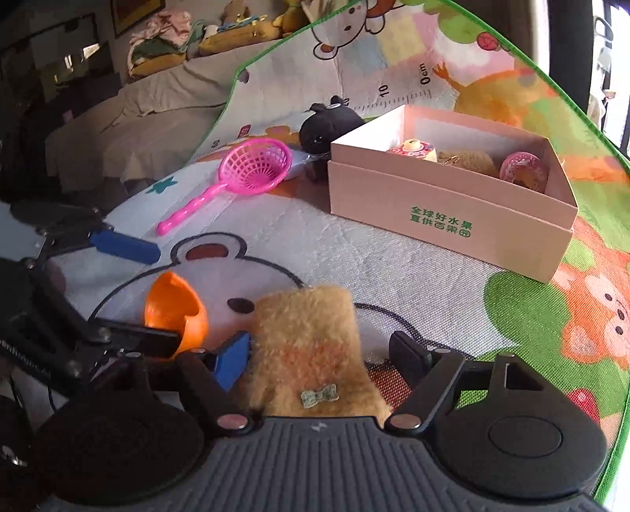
Any idea how far the spot at (80,218) is from the spot at (217,52)? Measure in cm.
roughly 150.1 centimetres
Could you estimate how far the spot at (217,52) is from the camera? Measure in cm.
The depth is 115.7 centimetres.
I need the actual distance from the small green bow near (319,395) to the spot at (147,168), not the on-screen one. Measure in cm.
They're about 113.6 centimetres apart.
Length of the straight line joining the spot at (506,184) and the spot at (414,280)? Measure in cm.
Best guess: 9.2 centimetres.
Work out how far the small green bow near (319,395) is from the camera's viewpoint. Measure in cm.
It's 11.5 centimetres away.
Depth estimate for the spot at (416,141), please. Measure in cm.
Looks like 30.0 centimetres.
